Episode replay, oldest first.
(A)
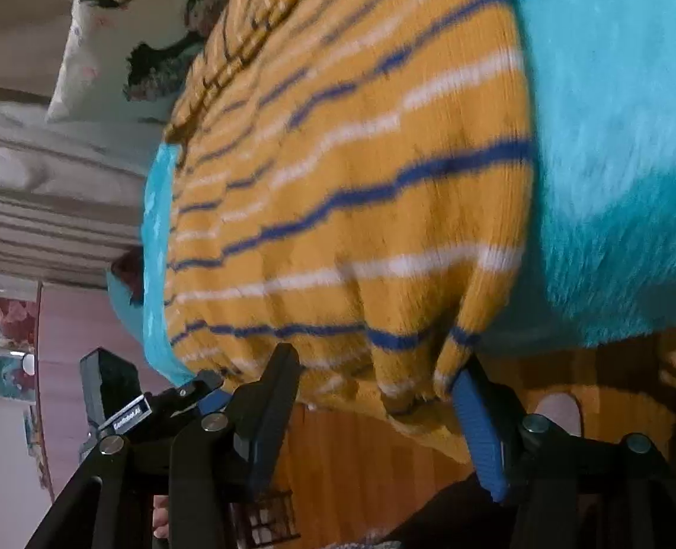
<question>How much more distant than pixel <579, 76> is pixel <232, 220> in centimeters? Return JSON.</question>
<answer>{"estimate_cm": 12.6}</answer>
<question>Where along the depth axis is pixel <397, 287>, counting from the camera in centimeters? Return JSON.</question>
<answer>{"estimate_cm": 9.6}</answer>
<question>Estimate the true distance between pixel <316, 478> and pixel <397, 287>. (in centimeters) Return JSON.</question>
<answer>{"estimate_cm": 161.3}</answer>
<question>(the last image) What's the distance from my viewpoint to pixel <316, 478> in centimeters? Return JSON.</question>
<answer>{"estimate_cm": 142.9}</answer>
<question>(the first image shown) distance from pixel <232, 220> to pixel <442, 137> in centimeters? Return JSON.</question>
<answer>{"estimate_cm": 13.1}</answer>
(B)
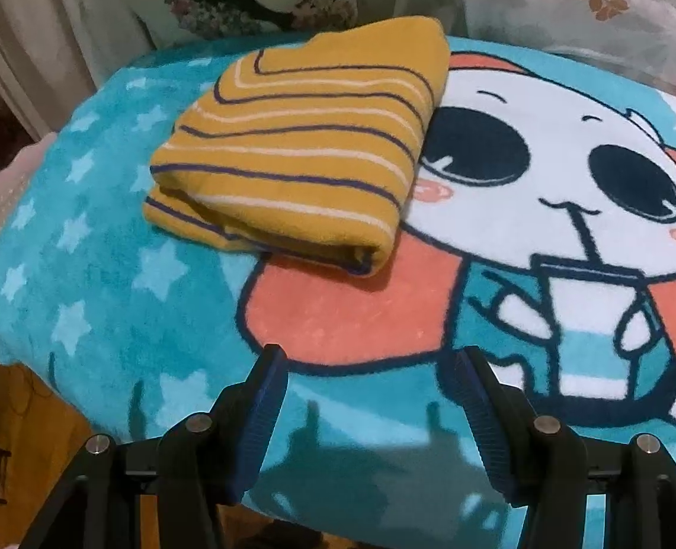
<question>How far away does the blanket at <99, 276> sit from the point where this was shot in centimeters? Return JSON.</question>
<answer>{"estimate_cm": 27.6}</answer>
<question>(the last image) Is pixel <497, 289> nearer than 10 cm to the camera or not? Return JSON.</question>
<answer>{"estimate": false}</answer>
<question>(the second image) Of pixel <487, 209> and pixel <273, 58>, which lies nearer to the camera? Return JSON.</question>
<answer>{"estimate": "pixel <487, 209>"}</answer>
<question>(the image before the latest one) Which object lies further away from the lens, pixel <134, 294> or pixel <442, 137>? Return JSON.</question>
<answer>{"estimate": "pixel <134, 294>"}</answer>
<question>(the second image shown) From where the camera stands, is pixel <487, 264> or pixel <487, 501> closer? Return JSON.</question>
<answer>{"estimate": "pixel <487, 501>"}</answer>
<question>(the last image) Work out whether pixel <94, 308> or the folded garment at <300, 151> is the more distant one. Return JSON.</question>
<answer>{"estimate": "pixel <94, 308>"}</answer>
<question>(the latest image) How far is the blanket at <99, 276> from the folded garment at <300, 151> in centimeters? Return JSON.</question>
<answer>{"estimate_cm": 21.4}</answer>
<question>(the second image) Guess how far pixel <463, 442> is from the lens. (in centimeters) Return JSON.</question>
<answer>{"estimate_cm": 17.9}</answer>
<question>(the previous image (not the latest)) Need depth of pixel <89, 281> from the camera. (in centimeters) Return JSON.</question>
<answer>{"estimate_cm": 160.6}</answer>
